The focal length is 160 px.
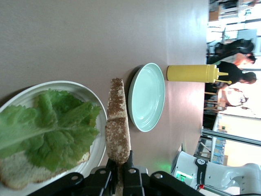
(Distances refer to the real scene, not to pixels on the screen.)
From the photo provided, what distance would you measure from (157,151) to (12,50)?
562mm

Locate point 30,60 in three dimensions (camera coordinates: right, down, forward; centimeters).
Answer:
(-14.0, -5.4, 21.6)

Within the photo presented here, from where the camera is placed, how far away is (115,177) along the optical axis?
13.0cm

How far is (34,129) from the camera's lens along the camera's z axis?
20.0cm

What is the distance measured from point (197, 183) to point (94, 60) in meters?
0.802

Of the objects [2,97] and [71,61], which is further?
[71,61]

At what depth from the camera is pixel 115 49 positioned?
358mm

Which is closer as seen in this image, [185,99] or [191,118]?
[185,99]

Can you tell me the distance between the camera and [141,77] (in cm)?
45.5

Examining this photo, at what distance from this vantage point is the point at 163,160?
27.54 inches

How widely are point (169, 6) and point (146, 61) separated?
26.4cm

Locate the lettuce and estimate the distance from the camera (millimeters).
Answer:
(49, 130), 215 millimeters

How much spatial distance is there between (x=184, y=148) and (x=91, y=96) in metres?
0.873

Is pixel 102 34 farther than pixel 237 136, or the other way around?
pixel 237 136

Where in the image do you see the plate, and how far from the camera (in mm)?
(98, 145), 318 mm

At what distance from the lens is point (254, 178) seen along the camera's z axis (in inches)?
27.39

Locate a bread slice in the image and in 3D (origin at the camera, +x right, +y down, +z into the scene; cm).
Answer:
(17,175), at (-14.8, 9.8, 20.1)

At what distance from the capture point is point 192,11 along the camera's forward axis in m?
0.825

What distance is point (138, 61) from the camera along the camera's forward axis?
0.446 m

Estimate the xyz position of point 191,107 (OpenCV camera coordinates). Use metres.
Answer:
(0.386, 0.054, 1.028)
